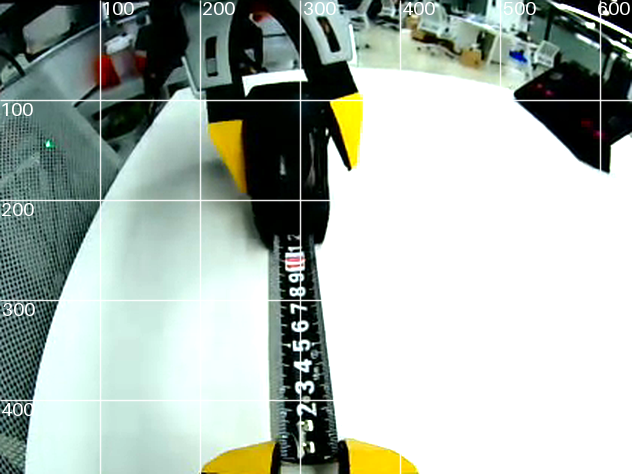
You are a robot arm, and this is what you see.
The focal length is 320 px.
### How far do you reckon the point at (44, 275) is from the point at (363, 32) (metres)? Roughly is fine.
4.61

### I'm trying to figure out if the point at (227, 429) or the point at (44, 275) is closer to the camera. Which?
point at (227, 429)

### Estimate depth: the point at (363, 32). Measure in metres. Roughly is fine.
3.68

